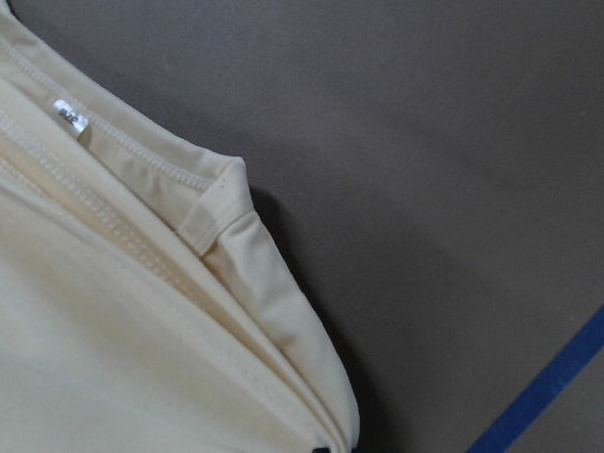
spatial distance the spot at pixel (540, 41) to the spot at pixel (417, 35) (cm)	5
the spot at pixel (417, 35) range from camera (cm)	19
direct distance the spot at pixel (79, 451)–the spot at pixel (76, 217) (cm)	10
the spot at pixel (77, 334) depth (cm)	19
